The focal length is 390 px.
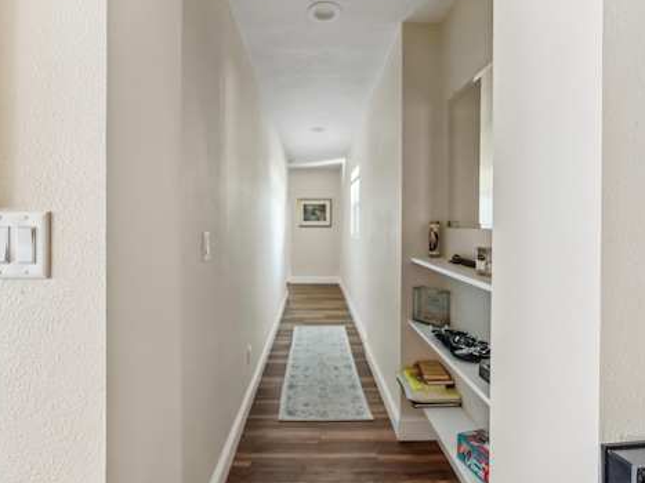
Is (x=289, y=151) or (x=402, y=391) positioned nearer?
(x=402, y=391)

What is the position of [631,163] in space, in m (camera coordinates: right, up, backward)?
(0.64, 0.16, -0.81)

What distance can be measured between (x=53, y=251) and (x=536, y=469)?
50.6 inches

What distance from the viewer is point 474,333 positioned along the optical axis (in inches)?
77.4

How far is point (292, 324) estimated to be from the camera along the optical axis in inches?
197

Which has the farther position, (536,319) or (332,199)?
(332,199)

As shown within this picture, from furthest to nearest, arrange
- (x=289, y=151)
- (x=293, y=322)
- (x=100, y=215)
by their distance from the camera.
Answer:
(x=289, y=151) > (x=293, y=322) > (x=100, y=215)

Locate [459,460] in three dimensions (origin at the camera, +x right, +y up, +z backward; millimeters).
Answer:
(590, -944, -1729)

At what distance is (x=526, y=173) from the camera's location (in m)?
1.07

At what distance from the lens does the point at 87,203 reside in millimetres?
801

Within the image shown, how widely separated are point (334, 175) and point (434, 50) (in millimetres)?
6405

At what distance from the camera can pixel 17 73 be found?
795mm

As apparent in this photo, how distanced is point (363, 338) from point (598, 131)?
358cm

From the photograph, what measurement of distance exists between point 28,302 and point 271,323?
3447 millimetres

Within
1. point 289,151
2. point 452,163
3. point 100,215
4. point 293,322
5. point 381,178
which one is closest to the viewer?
point 100,215

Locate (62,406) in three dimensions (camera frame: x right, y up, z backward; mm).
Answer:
(-546, -345, -824)

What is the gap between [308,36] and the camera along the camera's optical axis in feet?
8.06

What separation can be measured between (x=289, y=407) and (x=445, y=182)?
1855 mm

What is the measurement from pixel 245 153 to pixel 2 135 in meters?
1.87

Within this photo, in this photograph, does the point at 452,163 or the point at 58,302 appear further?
the point at 452,163

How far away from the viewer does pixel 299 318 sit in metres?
5.38

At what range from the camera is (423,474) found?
2.10 metres

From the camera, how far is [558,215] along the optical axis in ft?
3.07
